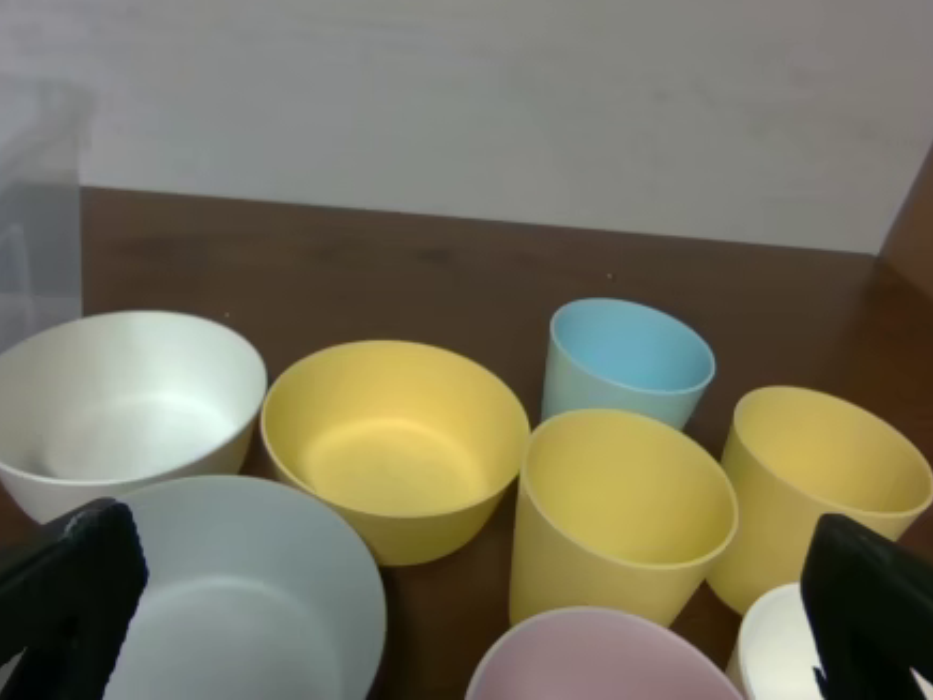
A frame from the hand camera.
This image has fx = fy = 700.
Q1. Going from the top of the image toward the bottom, which do you get to later: the blue cup near (632, 360) or the yellow cup near (628, 516)?
A1. the yellow cup

Q2. Panning which way, left or right, would bring the blue cup near (632, 360) through the centre of the view before it exits?
A2. right

Q3. If the picture were flipped upside down, would the yellow cup near (628, 516) be above the blue cup near (632, 360)?
A3. yes

